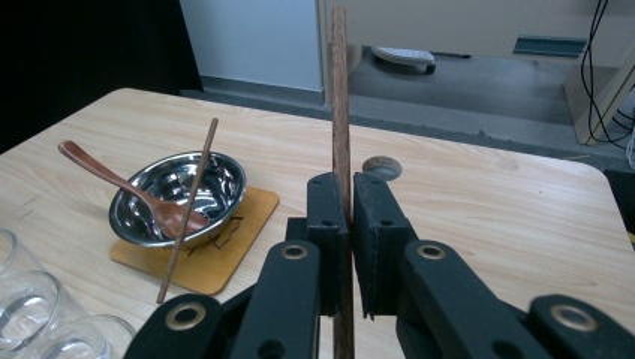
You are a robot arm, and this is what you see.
The depth of the point at (33, 123) is 1186mm.
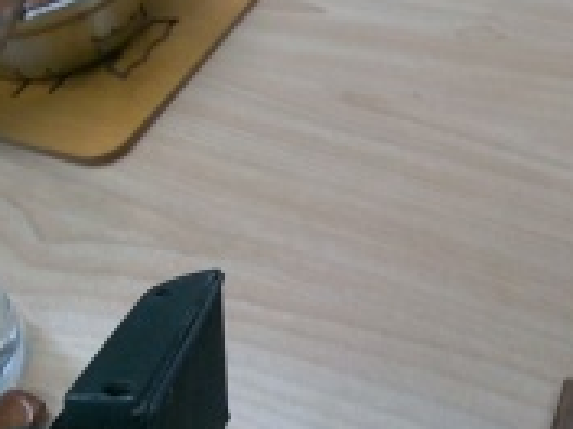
The depth of the point at (115, 160) is 287mm.
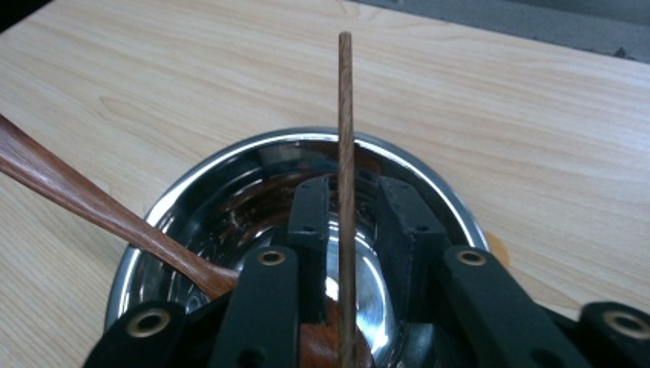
The depth of the point at (134, 261) is 124mm.
